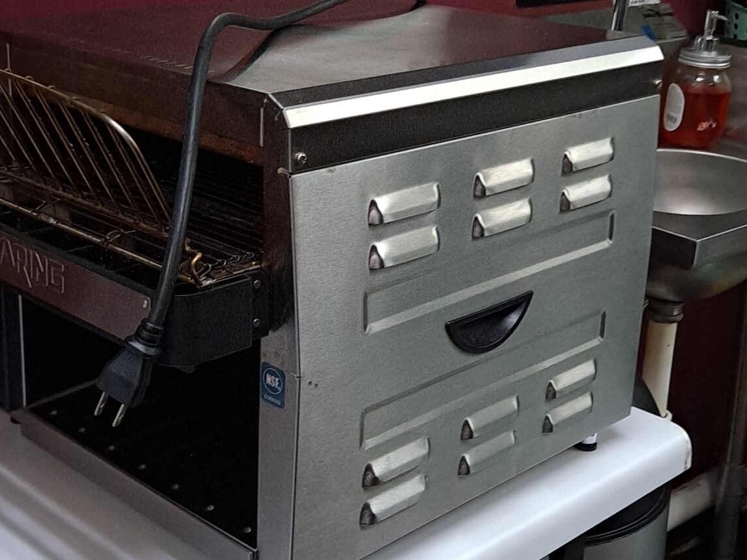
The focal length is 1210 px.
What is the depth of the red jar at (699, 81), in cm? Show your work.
Edge pixels: (709, 13), (689, 148)
True size ~ 20.6 cm
Size in pixels = sqrt((709 - 689)**2 + (148 - 13)**2) = 136 px
Distance = focal length * true size / size in pixels = 1210 * 20.6 / 136 = 183.3 cm
